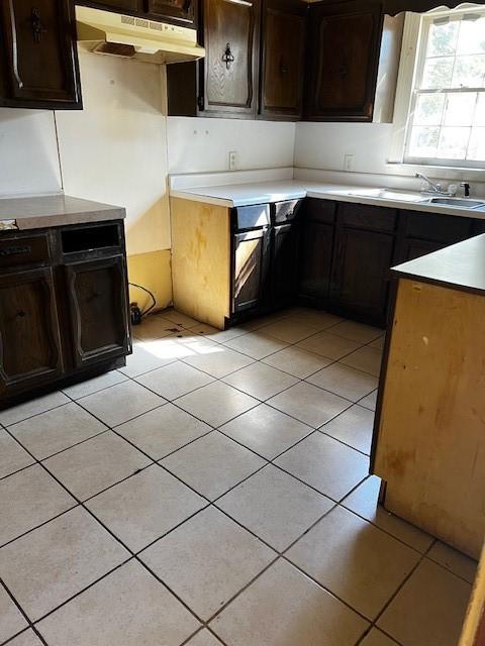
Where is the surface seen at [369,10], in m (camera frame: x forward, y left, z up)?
(3.11, -0.82, 2.02)

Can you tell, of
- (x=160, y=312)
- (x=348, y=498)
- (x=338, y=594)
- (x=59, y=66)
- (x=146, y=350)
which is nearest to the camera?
(x=338, y=594)

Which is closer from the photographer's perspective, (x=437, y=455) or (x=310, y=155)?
(x=437, y=455)

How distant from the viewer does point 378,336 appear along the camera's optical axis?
10.7 ft

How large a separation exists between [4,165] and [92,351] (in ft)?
3.53

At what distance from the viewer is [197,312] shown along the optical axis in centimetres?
346

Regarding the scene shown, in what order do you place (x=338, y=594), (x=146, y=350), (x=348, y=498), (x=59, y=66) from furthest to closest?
(x=146, y=350)
(x=59, y=66)
(x=348, y=498)
(x=338, y=594)

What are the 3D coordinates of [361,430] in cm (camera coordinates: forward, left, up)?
(222, -55, -50)

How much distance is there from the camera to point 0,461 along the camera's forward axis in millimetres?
1952

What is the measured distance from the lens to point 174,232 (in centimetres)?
340

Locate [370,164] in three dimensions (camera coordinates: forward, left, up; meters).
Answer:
(3.70, -0.98, 1.22)

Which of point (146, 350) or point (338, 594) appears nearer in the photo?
point (338, 594)

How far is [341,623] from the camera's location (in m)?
1.35

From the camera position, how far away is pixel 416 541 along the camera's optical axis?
5.35 feet

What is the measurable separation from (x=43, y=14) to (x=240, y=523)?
7.51ft

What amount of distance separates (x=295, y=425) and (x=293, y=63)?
2.60m

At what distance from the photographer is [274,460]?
2.01 meters

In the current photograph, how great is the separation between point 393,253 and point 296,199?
0.78 meters

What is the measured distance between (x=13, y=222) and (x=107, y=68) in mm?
1308

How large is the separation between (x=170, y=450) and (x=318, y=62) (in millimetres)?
2903

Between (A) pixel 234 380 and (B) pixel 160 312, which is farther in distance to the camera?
(B) pixel 160 312

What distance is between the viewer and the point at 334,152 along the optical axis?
3885 mm

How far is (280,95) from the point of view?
134 inches
